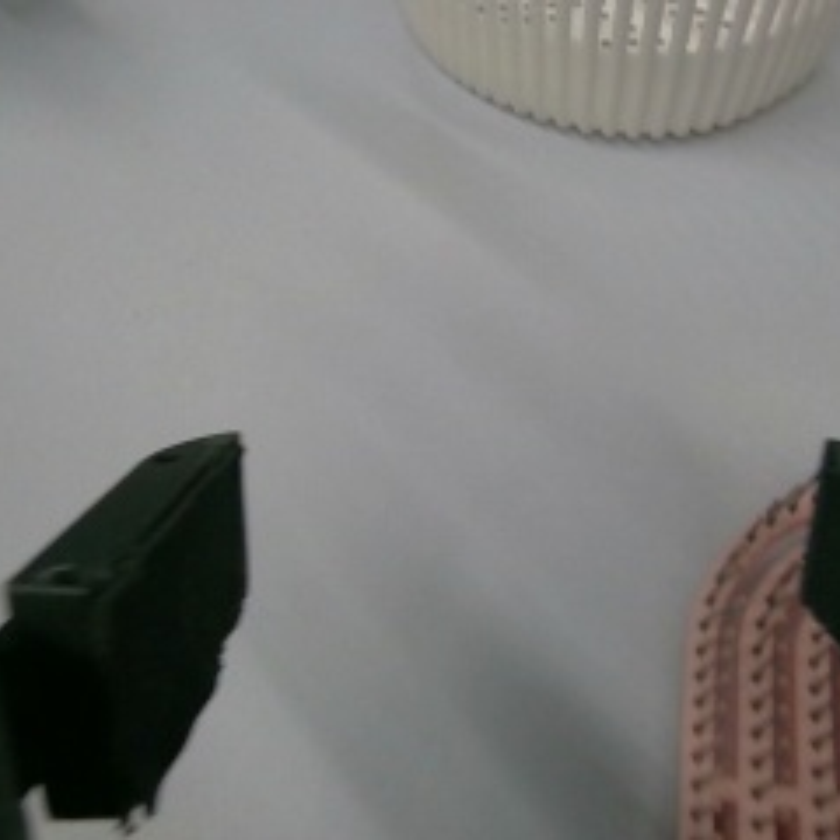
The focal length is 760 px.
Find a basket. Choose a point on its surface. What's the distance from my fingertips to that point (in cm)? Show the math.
Where the fingertips would meet: at (510, 464), depth ≈ 11.2 cm
Basket: at (621, 57), depth ≈ 20.6 cm
Ahead = object depth - fingertip depth = 20.6 - 11.2 = 9.4 cm
Right of the fingertips ≈ 3.8 cm
Down from the fingertips ≈ -10.5 cm
Distance = √(ahead² + right² + down²) = √(9.4² + 3.8² + (-10.5)²) = 14.6 cm
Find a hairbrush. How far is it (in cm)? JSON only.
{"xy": [764, 701], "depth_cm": 13.7}
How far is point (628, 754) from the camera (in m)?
0.142
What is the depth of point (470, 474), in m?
0.176
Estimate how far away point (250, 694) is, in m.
0.155
